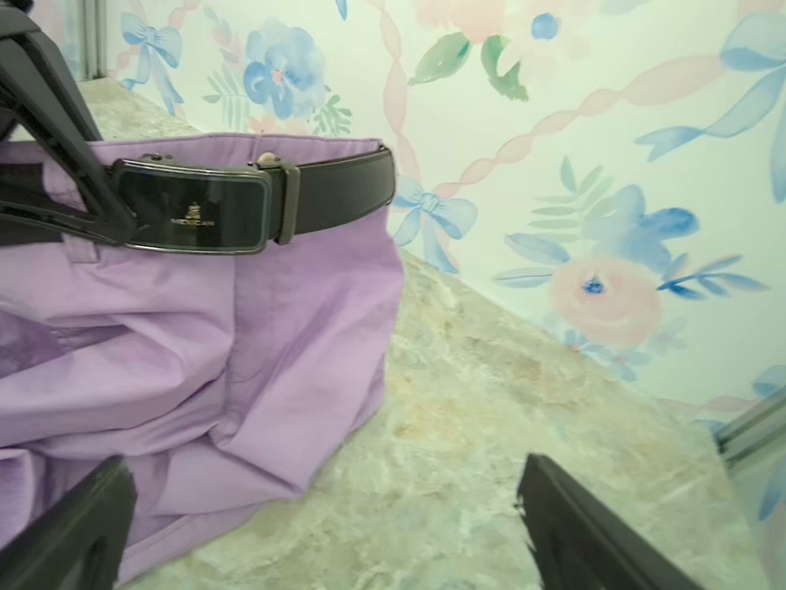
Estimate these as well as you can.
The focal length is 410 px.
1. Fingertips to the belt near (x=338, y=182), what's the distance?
Around 15 centimetres.
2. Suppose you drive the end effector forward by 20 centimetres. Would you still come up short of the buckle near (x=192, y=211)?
No.
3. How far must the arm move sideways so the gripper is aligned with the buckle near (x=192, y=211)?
Left by 7 centimetres.
